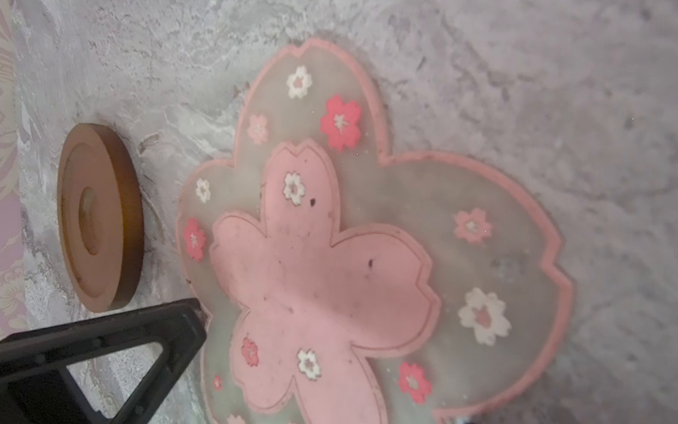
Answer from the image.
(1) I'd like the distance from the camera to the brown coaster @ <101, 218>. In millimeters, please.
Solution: around 218 millimetres
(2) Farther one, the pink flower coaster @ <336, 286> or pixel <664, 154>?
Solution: the pink flower coaster @ <336, 286>
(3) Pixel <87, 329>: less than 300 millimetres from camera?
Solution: yes
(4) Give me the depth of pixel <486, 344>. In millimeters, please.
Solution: around 91 millimetres
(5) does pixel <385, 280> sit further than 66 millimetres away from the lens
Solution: yes
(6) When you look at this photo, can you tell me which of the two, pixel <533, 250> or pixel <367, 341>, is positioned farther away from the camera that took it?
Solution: pixel <367, 341>
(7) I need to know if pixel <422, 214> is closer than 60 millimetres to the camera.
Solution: no
